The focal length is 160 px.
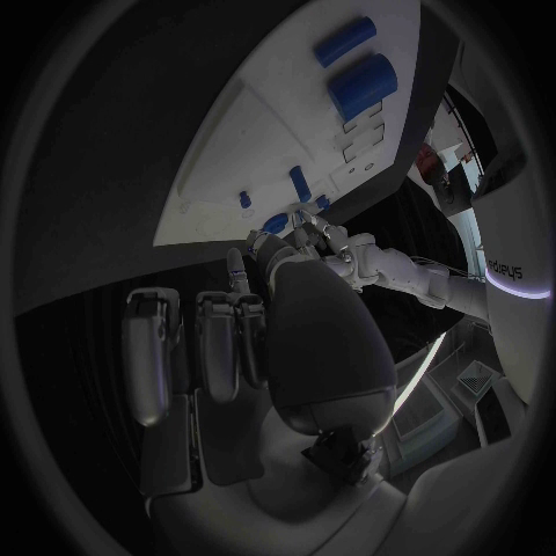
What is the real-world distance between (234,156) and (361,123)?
0.511 ft

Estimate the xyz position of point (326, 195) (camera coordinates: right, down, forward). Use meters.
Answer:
(0.118, -0.149, 0.323)

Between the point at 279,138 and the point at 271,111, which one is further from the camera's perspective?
the point at 279,138

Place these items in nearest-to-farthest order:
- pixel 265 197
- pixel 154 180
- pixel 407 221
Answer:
1. pixel 154 180
2. pixel 265 197
3. pixel 407 221

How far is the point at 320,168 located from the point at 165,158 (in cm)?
21.9

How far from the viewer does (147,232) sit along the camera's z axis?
0.167 meters

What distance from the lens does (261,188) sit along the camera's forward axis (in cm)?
19.0

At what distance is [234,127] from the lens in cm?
9.7

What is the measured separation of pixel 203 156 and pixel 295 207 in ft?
0.827

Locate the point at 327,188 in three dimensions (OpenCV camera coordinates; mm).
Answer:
(112, -150, 296)

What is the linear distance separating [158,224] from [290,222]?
320 mm

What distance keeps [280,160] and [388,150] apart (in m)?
0.262

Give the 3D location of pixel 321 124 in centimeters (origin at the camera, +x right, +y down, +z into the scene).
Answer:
(5.4, -14.0, 14.1)

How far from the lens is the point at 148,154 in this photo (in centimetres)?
9.1

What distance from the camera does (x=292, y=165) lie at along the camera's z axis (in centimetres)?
17.3

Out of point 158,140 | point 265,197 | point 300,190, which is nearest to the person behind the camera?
point 158,140

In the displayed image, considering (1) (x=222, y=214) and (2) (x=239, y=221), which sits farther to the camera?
(2) (x=239, y=221)

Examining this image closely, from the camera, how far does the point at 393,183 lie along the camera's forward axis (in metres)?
0.462

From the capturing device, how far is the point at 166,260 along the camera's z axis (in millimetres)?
257

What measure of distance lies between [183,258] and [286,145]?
26.8 cm

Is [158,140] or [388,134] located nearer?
[158,140]

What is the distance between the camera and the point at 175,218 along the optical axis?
0.565ft

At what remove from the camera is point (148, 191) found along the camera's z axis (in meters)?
0.121
